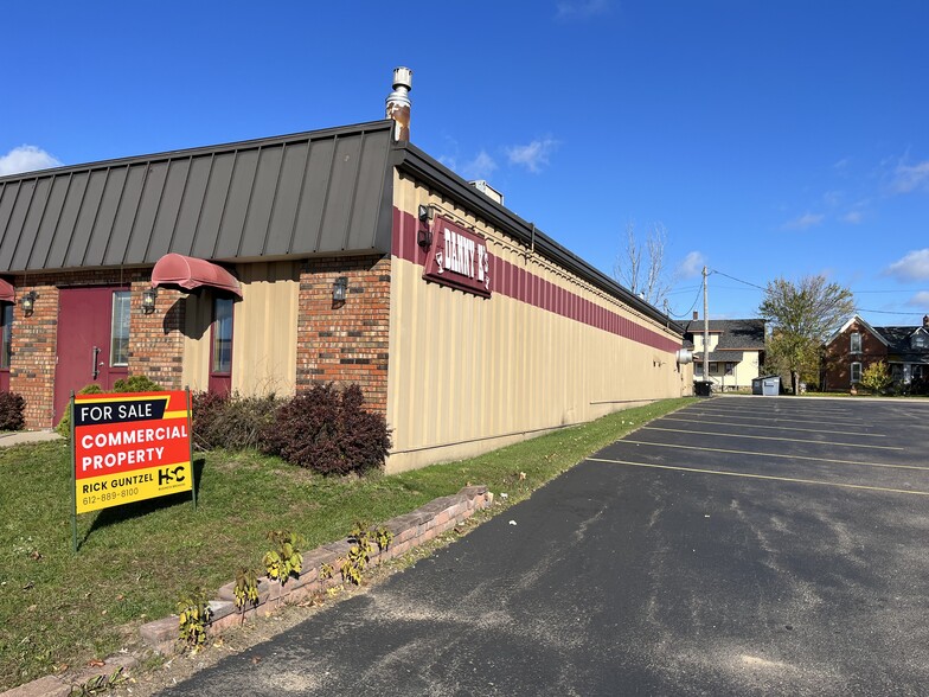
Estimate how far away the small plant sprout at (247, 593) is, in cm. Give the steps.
Endpoints: (244, 568), (244, 612)
Physical size ≈ 29.3 cm
Apparent size = 612 - 568 = 44 px
Focal length ≈ 640 px
Distance from the camera = focal length × physical size / apparent size = 640 × 29.3 / 44 = 426.2 cm
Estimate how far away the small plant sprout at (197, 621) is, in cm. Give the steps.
Endpoints: (194, 588), (197, 649)
Physical size ≈ 36.7 cm
Apparent size = √((197 - 194)² + (649 - 588)²) = 61 px
Distance from the camera = focal length × physical size / apparent size = 640 × 36.7 / 61 = 385.0 cm
